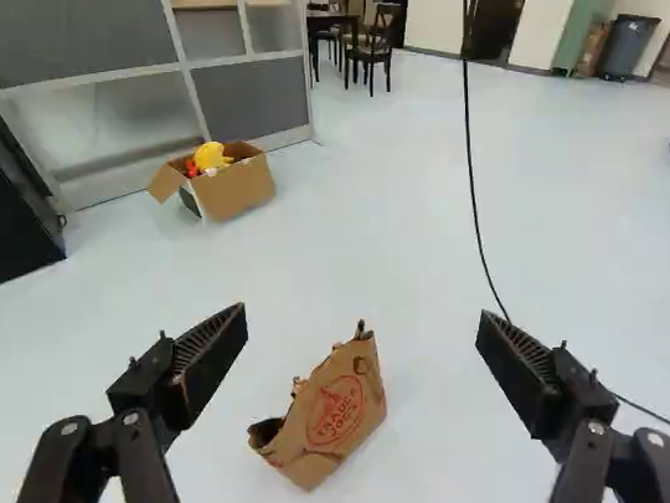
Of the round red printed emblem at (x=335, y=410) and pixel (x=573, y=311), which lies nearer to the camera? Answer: The round red printed emblem at (x=335, y=410)
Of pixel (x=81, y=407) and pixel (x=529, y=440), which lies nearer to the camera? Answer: Pixel (x=529, y=440)
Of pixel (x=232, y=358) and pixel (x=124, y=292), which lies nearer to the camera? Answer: Pixel (x=232, y=358)
